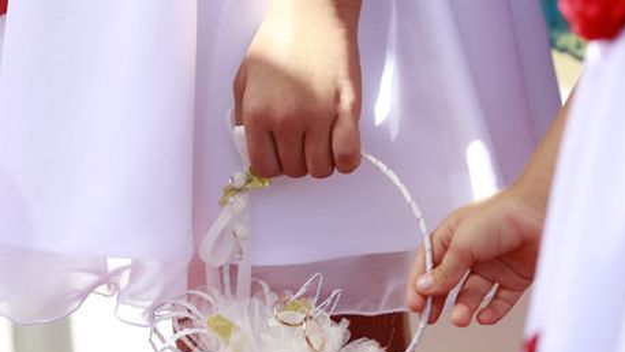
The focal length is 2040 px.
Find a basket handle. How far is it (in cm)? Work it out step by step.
Pixel: (238, 243)
Endpoints: (221, 210), (429, 314)
Size in pixels = √((429 − 221)² + (314 − 210)²) = 233 px
Physical size ≈ 15.0 cm
Distance from the camera = focal length × physical size ÷ size in pixels = 2040 × 15.0 ÷ 233 = 131.3 cm
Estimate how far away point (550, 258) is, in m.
1.068
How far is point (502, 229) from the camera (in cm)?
120.1
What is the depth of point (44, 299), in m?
1.365
